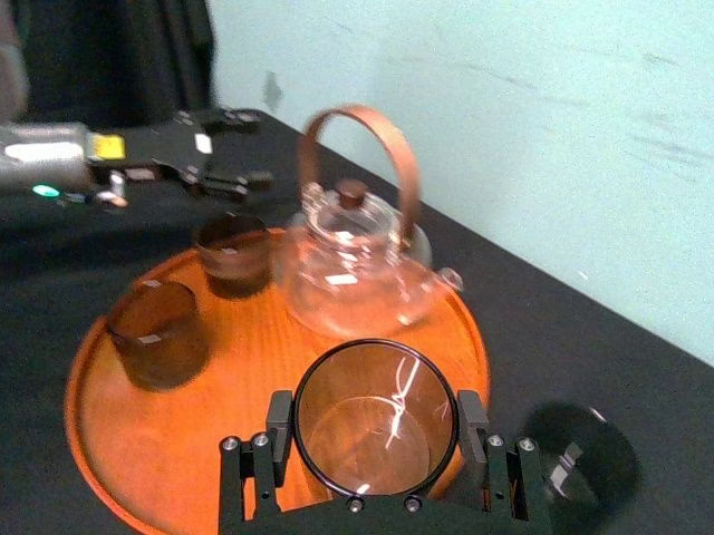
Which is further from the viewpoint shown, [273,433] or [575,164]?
[575,164]

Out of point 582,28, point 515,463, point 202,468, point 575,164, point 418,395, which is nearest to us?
point 515,463

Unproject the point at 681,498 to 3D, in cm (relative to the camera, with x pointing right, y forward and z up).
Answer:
(21.3, 28.9, -14.9)

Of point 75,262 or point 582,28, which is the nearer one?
point 582,28

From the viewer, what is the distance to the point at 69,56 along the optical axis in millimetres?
903

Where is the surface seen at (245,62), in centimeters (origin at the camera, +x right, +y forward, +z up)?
(-22.9, 87.8, 42.6)

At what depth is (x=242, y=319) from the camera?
412mm

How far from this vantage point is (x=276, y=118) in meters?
0.862

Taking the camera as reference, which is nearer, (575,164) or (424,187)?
(575,164)

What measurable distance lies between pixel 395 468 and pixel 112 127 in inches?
43.59

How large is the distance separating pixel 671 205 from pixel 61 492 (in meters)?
0.512

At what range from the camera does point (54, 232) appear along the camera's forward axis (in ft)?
1.728

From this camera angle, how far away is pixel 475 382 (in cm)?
35.4

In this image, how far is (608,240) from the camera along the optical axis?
0.428 meters

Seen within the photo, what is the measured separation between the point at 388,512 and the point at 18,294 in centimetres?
47.4

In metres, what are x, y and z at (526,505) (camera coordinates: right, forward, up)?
(0.052, 0.137, -0.073)

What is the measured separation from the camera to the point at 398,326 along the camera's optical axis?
383 millimetres

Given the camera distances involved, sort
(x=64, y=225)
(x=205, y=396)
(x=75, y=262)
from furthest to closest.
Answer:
(x=64, y=225)
(x=75, y=262)
(x=205, y=396)

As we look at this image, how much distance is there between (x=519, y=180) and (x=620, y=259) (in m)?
0.132

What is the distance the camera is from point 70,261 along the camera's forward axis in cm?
48.3

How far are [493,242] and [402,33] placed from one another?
280 millimetres

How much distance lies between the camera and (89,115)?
97.8cm

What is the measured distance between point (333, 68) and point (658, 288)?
525 millimetres
